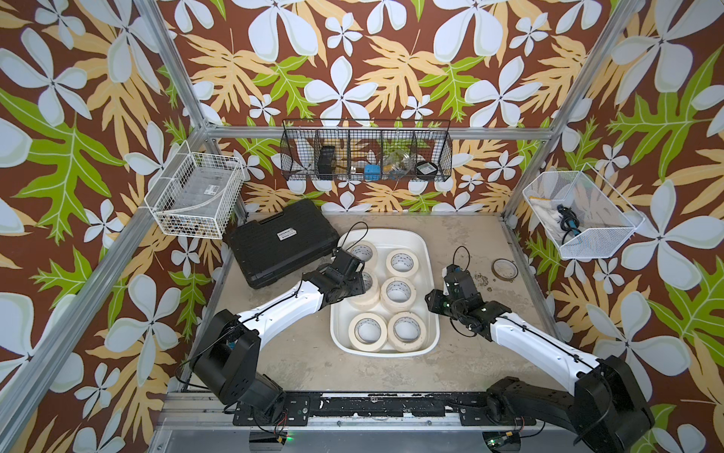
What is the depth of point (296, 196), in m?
1.207
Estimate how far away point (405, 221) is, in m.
1.223
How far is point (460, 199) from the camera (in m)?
1.221
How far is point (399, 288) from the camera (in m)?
0.975
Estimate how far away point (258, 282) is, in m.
0.957
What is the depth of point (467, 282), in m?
0.663
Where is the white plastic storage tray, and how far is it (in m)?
(395, 314), 0.866 m
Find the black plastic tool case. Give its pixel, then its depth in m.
(276, 245), 1.051 m
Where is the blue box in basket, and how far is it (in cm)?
(372, 171), 96.9 cm
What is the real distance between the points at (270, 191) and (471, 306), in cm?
91.8
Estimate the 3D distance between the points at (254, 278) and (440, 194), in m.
0.822
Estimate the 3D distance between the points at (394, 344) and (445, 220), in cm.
63.9
